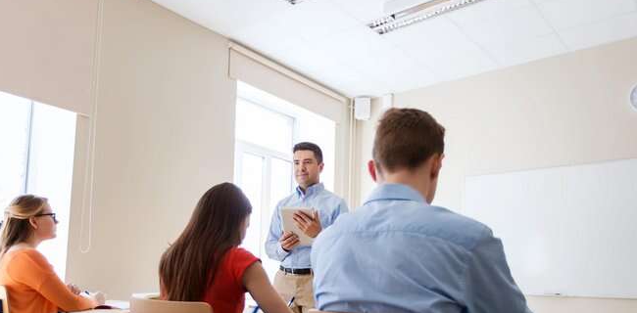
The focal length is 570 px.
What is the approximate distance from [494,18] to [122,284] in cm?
341

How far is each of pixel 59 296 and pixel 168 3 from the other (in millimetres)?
2473

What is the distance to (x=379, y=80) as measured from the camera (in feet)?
19.5

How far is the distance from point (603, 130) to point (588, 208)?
669mm

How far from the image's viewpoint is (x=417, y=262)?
1338 millimetres

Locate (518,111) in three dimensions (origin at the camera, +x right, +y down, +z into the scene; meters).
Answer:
(1.85, -0.42, 5.46)

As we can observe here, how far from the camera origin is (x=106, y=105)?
3846mm

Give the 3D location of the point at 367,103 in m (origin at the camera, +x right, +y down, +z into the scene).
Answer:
(0.53, -0.59, 6.44)

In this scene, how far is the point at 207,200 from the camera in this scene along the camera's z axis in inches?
81.1

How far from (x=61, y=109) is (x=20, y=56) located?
16.0 inches

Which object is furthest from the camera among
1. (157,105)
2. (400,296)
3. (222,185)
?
(157,105)

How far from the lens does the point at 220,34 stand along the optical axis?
4.84 m

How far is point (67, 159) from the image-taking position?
11.9 ft

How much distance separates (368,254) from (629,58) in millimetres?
4385

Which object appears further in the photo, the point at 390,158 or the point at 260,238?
the point at 260,238

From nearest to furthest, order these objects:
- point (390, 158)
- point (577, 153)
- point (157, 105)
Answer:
point (390, 158), point (157, 105), point (577, 153)

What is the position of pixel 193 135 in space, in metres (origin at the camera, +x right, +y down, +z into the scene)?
(-1.00, -0.17, 4.55)

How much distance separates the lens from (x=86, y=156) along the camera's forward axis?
12.1 feet

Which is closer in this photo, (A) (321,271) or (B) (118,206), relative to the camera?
(A) (321,271)

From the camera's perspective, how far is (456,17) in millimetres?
4568

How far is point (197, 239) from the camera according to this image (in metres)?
1.99

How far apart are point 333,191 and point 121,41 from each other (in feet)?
9.86
